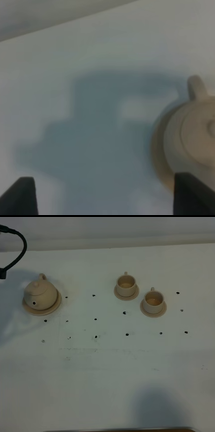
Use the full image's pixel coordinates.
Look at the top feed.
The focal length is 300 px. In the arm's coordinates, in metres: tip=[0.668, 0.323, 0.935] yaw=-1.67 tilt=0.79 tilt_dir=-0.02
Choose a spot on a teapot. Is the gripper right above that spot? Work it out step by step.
Teapot: pixel (214, 137)
Going straight down, the gripper lands at: (118, 210)
Gap right in the picture ≈ 0.085 m
Gap up in the picture ≈ 0.054 m
Picture right, in the arm's axes = (cos(yaw), sin(yaw)) = (cos(-1.67), sin(-1.67)) = (-0.099, -0.995)
Picture up, in the arm's axes = (-sin(yaw), cos(yaw)) = (0.995, -0.099)
Move = gap right × picture right + gap up × picture up = 0.085 × (-0.099, -0.995) + 0.054 × (0.995, -0.099) = (0.045, -0.090) m
Target = tip + move = (0.668, 0.323) + (0.045, -0.090) = (0.713, 0.233) m
Distance to move = √(0.045² + (-0.090)²) = 0.101 m
Lined up (within 0.02 m)? 0.101 ≥ 0.02, so no
